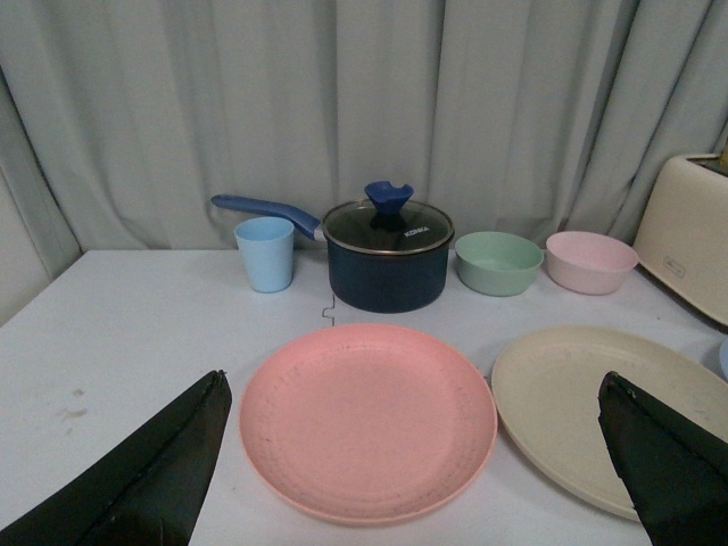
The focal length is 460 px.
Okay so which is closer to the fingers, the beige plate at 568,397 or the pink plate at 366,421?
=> the pink plate
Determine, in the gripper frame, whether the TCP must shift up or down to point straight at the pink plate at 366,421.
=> down
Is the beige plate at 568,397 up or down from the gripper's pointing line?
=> down
